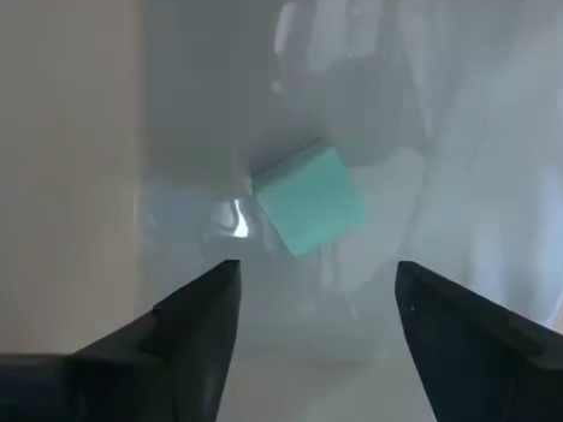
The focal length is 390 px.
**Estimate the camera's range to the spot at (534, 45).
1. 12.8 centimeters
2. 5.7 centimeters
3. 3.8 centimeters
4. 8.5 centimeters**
1

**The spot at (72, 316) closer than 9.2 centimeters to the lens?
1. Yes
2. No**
2

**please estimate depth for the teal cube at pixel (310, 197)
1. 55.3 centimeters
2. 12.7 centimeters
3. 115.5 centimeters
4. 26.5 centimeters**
2

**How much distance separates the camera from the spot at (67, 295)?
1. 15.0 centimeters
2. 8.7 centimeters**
1

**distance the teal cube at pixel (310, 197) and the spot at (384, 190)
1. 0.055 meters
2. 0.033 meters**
2

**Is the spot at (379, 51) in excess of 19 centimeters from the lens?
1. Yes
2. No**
2

